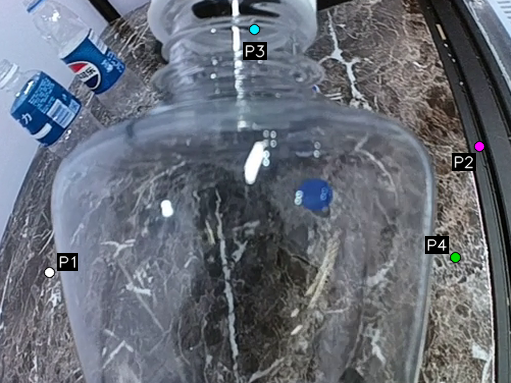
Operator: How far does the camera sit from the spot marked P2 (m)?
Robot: 0.250 meters
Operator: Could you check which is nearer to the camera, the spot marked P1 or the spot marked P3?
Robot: The spot marked P3
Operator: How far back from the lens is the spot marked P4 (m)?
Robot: 0.220 meters
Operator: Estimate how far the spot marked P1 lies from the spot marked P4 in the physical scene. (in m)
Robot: 0.462 meters
